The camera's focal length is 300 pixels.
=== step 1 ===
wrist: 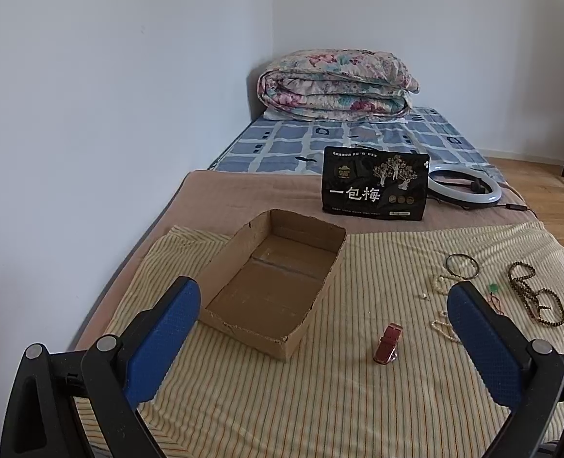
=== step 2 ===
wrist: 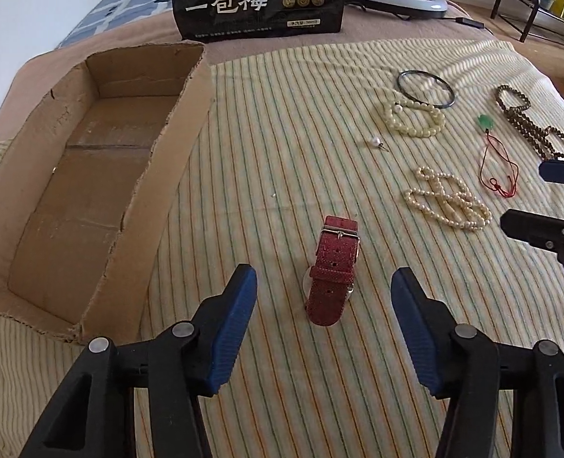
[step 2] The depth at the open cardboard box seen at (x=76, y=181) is 23.3 centimetres.
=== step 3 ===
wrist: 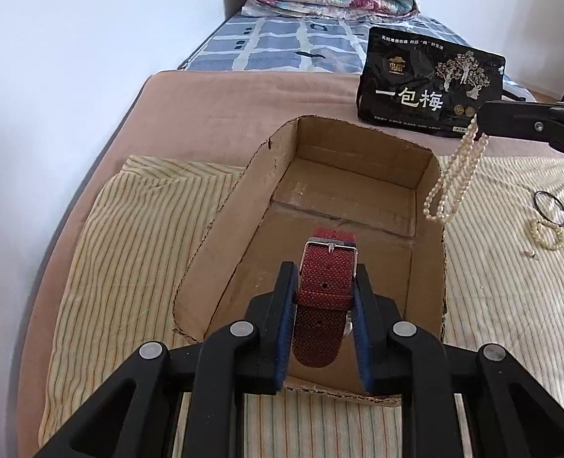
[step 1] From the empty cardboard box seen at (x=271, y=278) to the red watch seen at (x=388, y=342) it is 23.4 centimetres.
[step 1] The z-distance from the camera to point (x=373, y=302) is 46.0 centimetres.
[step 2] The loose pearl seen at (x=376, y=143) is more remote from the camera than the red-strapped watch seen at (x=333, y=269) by 10.0 centimetres.
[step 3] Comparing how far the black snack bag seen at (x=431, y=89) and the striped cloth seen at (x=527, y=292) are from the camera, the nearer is the striped cloth.
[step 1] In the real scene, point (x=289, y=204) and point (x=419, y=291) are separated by 37.0 centimetres, point to point.
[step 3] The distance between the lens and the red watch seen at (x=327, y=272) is 10.6 centimetres.
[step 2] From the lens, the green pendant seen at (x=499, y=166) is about 22.9 centimetres away.
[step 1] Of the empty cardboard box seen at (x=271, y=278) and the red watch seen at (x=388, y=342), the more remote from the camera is the empty cardboard box.
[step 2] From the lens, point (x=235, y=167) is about 23.5 centimetres away.
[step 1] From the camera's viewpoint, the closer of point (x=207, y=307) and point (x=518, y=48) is point (x=207, y=307).
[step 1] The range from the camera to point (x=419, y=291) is 46.7 centimetres.
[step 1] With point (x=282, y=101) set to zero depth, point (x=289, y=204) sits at -55.8 centimetres.
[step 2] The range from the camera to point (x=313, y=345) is 17.2 centimetres.
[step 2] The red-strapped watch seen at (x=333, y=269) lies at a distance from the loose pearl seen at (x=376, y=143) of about 14.6 centimetres.
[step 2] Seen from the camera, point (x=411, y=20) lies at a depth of 38.8 centimetres.
